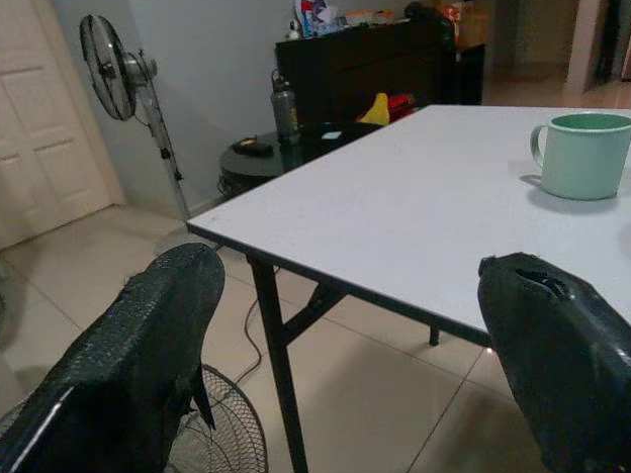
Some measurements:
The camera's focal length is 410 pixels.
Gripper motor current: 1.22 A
Check if point x=484, y=201 is closer to camera than the cup at x=581, y=156. (yes/no)

No.

Estimate the camera's range to point x=490, y=186. (in cm)

52.3 centimetres.

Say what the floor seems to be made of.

The floor seems to be made of glossy tiles.

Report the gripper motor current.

The gripper motor current is 1.22 A.

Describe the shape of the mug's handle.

The mug's handle is a curved loop.

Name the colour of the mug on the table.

Pale green

